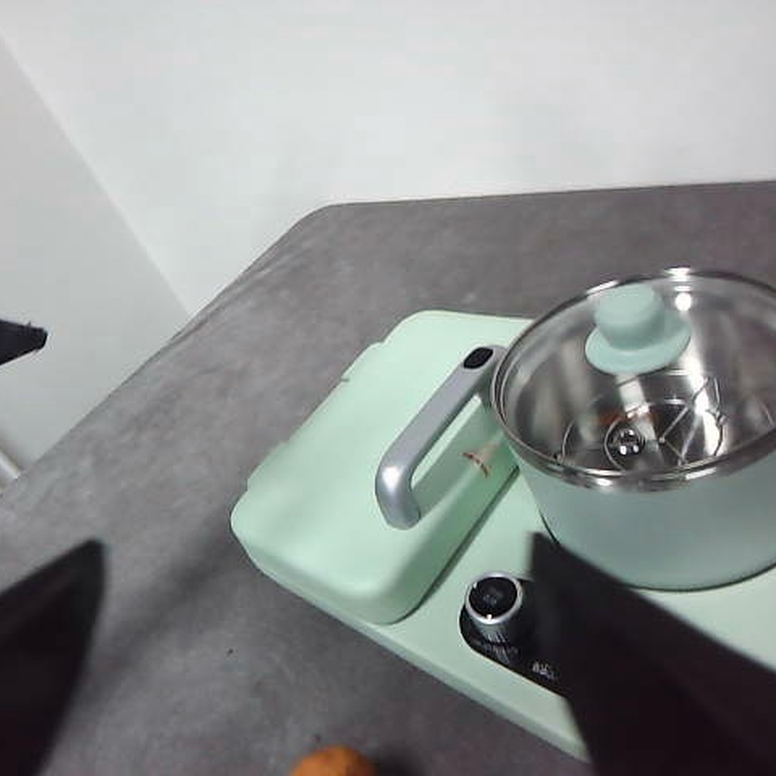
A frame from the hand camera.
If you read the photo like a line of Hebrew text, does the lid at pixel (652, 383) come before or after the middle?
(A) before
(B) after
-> A
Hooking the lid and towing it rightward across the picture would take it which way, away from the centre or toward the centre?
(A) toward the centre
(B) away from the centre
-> B
